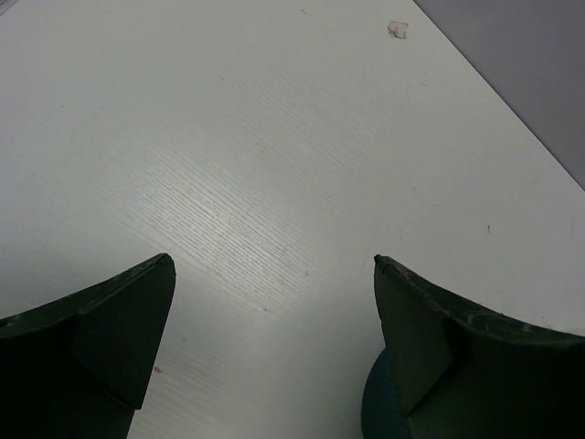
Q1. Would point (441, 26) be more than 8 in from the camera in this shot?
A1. Yes

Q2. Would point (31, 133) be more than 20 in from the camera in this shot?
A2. No

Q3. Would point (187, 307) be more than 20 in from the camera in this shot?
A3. No

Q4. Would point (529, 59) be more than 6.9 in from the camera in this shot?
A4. Yes

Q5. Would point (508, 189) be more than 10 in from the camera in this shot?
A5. Yes

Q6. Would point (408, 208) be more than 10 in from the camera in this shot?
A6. Yes

